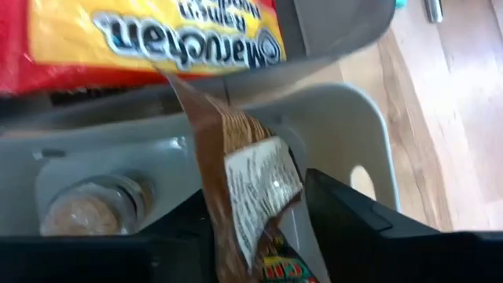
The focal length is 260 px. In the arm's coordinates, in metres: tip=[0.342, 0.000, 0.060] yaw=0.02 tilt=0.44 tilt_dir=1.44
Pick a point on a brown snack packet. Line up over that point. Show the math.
Brown snack packet: pixel (244, 181)
Spot straight below the gripper: (273, 182)
Offset right in the picture ≈ -0.014 m
Offset up in the picture ≈ 0.003 m
Picture right, in the arm's axes = (cos(yaw), sin(yaw)) = (cos(0.02), sin(0.02)) = (1.000, 0.020)
Picture up, in the arm's axes = (-sin(yaw), cos(yaw)) = (-0.020, 1.000)
Move = offset right × picture right + offset up × picture up = -0.014 × (1.000, 0.020) + 0.003 × (-0.020, 1.000) = (-0.014, 0.003) m
Target = tip + move = (0.342, 0.000) + (-0.014, 0.003) = (0.328, 0.003) m
Distance to move = √((-0.014)² + 0.003²) = 0.014 m
Lined up to begin with (within 0.02 m)? 0.014 < 0.02, so yes
